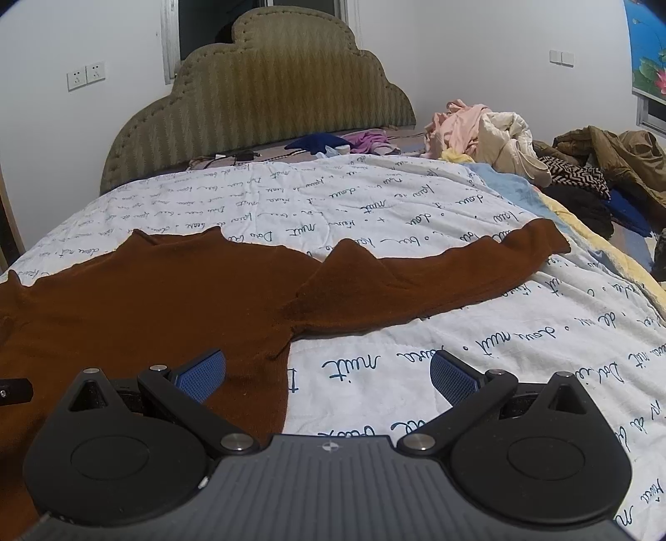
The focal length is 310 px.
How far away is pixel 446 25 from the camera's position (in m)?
1.587

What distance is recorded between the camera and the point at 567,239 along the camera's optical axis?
366mm

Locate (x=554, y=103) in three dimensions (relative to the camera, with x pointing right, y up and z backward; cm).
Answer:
(143.0, 110.8, -134.1)

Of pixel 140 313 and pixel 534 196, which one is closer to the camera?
pixel 140 313

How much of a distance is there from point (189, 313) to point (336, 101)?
1.728 meters

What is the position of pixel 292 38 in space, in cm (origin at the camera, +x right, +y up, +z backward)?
(-19.3, 125.4, -125.4)

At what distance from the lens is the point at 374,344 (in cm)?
25.3

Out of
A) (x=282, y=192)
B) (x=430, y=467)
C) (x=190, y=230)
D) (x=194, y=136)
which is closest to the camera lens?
(x=430, y=467)

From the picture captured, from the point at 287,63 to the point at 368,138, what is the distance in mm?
659

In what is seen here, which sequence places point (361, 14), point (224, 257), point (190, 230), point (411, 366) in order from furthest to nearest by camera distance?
point (361, 14)
point (190, 230)
point (224, 257)
point (411, 366)

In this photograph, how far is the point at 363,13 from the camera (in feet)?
4.802

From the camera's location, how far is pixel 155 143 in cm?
108.0

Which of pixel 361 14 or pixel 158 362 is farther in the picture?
pixel 361 14

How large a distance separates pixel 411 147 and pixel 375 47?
100.8 centimetres

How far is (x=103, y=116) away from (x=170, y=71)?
35.6cm

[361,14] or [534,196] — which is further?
[361,14]

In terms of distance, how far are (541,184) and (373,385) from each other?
2.628 feet

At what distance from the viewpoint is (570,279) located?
0.290 m

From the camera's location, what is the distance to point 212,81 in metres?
1.123

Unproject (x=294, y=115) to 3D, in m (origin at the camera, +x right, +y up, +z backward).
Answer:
(-0.188, 0.867, -1.482)

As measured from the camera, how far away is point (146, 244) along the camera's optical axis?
41.6 cm

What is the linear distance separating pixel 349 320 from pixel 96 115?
53.06 inches

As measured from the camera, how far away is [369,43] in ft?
5.280
